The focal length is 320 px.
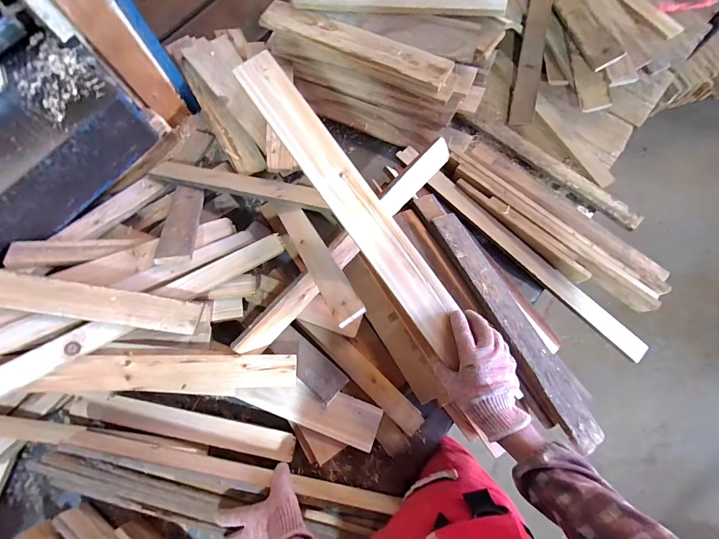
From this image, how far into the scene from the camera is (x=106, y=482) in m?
0.57

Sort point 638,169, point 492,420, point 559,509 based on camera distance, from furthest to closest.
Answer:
point 638,169
point 492,420
point 559,509

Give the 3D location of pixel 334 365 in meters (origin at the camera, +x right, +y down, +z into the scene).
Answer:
(-0.050, 0.191, 0.634)

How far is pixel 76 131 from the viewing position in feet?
1.84

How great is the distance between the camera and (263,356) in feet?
1.95

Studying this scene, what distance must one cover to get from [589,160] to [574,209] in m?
0.15

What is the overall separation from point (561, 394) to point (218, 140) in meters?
0.92

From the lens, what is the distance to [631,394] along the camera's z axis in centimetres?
125.9

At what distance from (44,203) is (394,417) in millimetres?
765

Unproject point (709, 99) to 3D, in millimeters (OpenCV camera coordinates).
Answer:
(1596, -777, 1447)

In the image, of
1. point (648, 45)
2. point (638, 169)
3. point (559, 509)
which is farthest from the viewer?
point (638, 169)

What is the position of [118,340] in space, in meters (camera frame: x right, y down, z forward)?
(-0.435, 0.129, 0.572)

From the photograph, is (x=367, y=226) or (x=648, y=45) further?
(x=648, y=45)

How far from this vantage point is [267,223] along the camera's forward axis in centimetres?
76.9

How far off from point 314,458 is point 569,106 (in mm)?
1037

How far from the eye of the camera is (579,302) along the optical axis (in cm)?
68.1

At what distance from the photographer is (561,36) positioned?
78.9 cm

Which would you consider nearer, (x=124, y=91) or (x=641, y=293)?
(x=641, y=293)

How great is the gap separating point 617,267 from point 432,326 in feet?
1.54

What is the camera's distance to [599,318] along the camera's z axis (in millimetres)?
669

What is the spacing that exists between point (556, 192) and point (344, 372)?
65.8cm

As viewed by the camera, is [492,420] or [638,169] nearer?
[492,420]

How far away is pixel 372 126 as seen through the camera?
2.714ft
